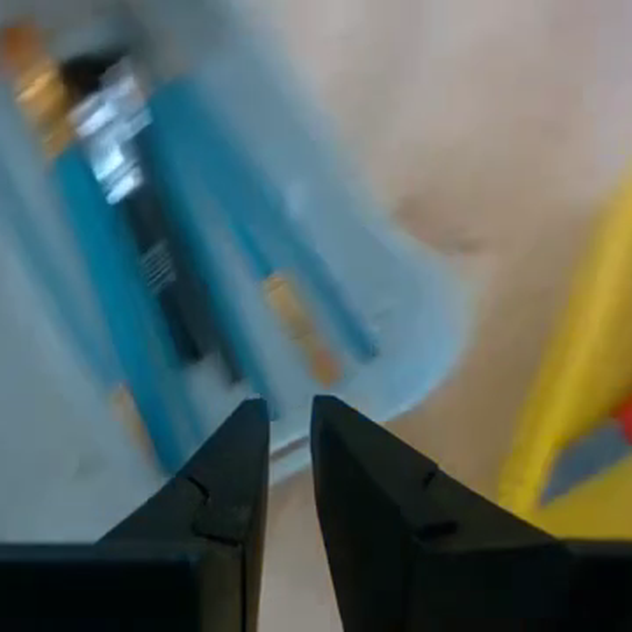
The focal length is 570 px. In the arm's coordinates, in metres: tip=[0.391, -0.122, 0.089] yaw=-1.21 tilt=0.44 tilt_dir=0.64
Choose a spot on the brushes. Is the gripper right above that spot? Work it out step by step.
Brushes: at (129, 265)
Where the gripper would land: (301, 395)
Error right in the image ~ -0.061 m
Error up in the image ~ 0.047 m
Image right, in the arm's axes = (cos(yaw), sin(yaw)) = (cos(-1.21), sin(-1.21)) = (0.353, -0.936)
Image up, in the arm's axes = (-sin(yaw), cos(yaw)) = (0.936, 0.353)
Move = error right * image right + error up * image up = -0.061 * (0.353, -0.936) + 0.047 * (0.936, 0.353) = (0.022, 0.074) m
New position = tip + move = (0.391, -0.122) + (0.022, 0.074) = (0.413, -0.048) m
Length of the move = sqrt(0.022**2 + 0.074**2) = 0.077 m
Lined up (within 0.02 m)? 0.077 >= 0.02, so no
